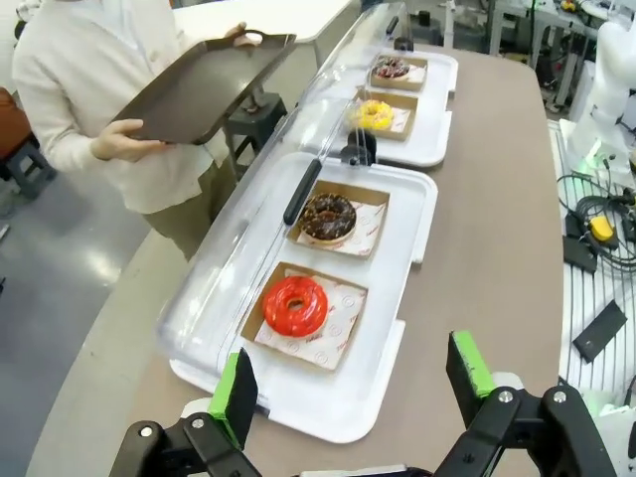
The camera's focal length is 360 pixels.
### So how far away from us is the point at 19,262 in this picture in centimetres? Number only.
185

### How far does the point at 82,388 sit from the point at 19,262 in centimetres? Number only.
117

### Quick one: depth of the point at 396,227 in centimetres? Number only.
57

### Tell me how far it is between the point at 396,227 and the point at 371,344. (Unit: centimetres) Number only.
20

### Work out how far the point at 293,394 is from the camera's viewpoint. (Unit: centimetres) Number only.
45

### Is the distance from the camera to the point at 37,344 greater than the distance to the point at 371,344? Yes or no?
yes

